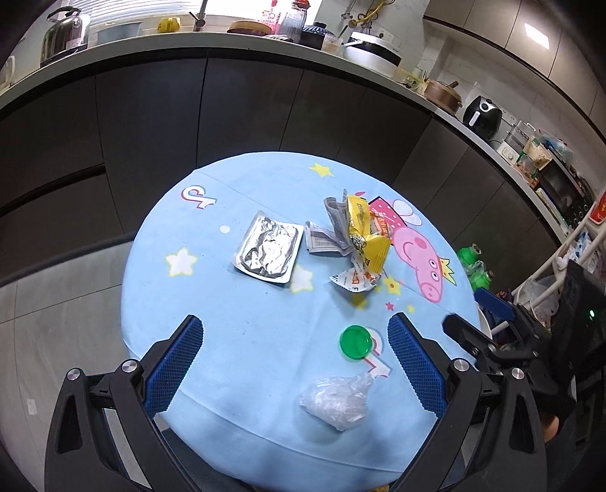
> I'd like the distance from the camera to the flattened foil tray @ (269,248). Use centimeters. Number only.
27.2
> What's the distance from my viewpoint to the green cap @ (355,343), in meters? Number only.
0.231
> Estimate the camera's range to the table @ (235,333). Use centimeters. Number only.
20.8
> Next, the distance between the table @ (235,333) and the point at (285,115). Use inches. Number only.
31.8
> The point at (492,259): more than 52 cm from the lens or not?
Yes
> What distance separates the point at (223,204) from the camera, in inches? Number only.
12.1
